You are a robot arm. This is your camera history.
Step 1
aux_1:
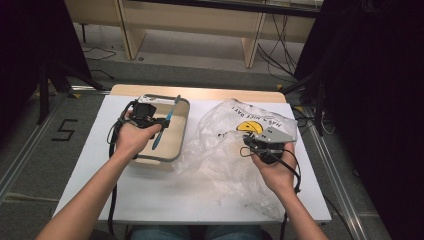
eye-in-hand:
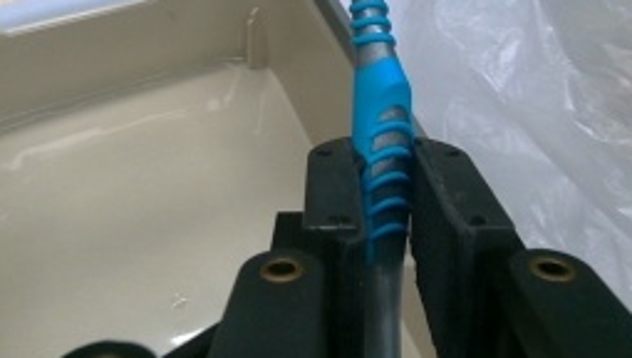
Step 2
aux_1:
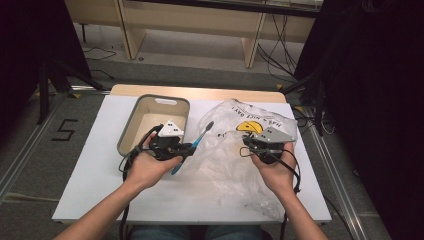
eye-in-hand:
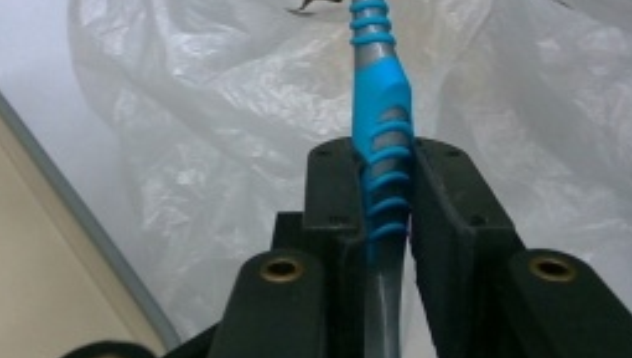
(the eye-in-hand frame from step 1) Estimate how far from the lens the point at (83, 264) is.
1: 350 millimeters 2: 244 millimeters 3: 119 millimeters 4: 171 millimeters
2
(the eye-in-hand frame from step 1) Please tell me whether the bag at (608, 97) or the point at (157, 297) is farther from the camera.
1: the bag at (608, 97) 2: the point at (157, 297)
2
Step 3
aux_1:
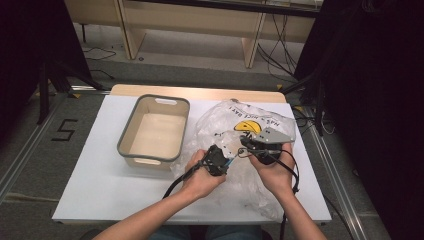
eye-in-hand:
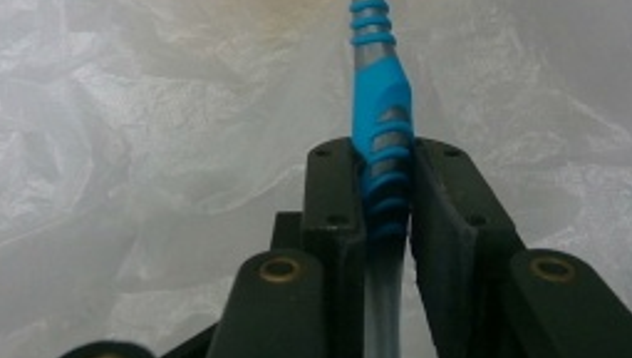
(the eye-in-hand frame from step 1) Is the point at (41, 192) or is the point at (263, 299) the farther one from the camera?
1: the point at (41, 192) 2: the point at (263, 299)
1
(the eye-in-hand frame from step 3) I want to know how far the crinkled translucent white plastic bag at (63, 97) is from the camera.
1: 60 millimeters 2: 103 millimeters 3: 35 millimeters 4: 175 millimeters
4
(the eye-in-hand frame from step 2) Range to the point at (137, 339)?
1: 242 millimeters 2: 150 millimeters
1
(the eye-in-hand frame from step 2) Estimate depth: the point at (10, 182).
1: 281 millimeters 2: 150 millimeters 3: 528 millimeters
1
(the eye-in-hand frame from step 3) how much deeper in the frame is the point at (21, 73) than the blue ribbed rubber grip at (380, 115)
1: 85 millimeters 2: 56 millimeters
1
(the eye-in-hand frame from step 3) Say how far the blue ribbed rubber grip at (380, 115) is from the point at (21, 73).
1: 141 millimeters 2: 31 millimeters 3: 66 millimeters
1
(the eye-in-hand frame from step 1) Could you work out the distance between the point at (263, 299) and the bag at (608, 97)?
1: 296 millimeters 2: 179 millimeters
2
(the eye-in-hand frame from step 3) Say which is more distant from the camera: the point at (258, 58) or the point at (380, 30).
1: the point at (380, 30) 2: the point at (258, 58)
2
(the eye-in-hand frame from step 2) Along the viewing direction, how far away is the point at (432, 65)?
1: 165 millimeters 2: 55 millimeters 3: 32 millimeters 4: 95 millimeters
1
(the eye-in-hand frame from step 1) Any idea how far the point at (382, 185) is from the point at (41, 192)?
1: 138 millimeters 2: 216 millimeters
2
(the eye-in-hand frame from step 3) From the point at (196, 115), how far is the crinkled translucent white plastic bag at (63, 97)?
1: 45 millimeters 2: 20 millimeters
1
